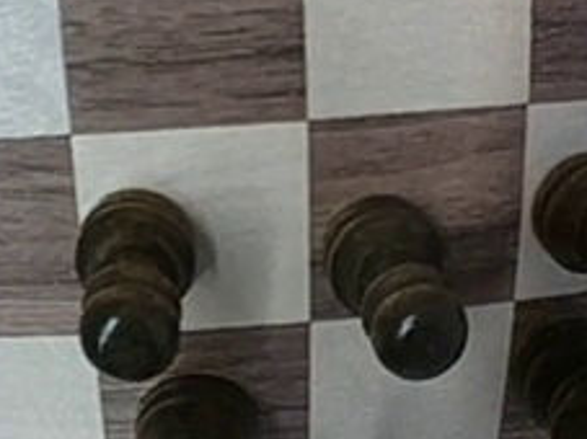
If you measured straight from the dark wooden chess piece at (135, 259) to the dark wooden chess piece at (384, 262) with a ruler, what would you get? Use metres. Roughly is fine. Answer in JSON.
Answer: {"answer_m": 0.03}
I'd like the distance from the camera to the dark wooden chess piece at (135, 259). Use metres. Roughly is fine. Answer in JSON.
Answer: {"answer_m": 0.10}
